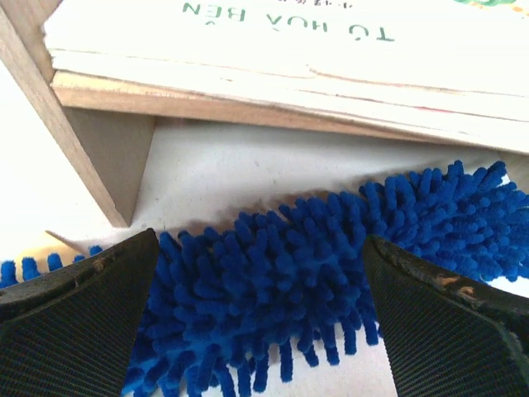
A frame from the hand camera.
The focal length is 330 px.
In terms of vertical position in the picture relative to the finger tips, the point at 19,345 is further down.
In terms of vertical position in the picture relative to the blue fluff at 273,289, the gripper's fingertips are further up.
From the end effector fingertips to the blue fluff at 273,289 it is 3.8 cm.
